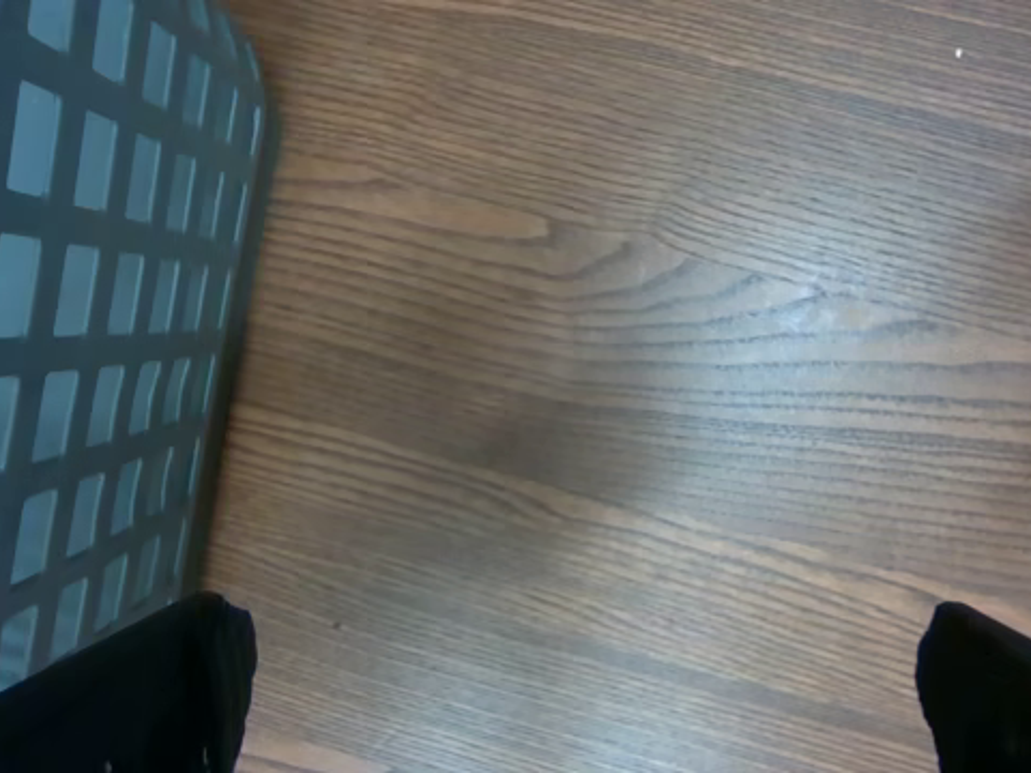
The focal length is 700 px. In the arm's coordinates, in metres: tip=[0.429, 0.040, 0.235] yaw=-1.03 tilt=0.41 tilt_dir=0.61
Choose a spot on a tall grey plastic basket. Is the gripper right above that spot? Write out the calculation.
Tall grey plastic basket: at (80, 142)
Going straight down, the gripper lands at: (588, 434)
Offset right in the image ≈ -0.140 m
Offset up in the image ≈ 0.096 m
Image right, in the arm's axes = (cos(yaw), sin(yaw)) = (cos(-1.03), sin(-1.03)) = (0.515, -0.857)
Image up, in the arm's axes = (-sin(yaw), cos(yaw)) = (0.857, 0.515)
Move = offset right × image right + offset up × image up = -0.140 × (0.515, -0.857) + 0.096 × (0.857, 0.515) = (0.010, 0.169) m
Goal = tip + move = (0.429, 0.040) + (0.010, 0.169) = (0.439, 0.209) m
Distance to move = √(0.010² + 0.169²) = 0.169 m
Lined up (within 0.02 m)? 0.169 ≥ 0.02, so no
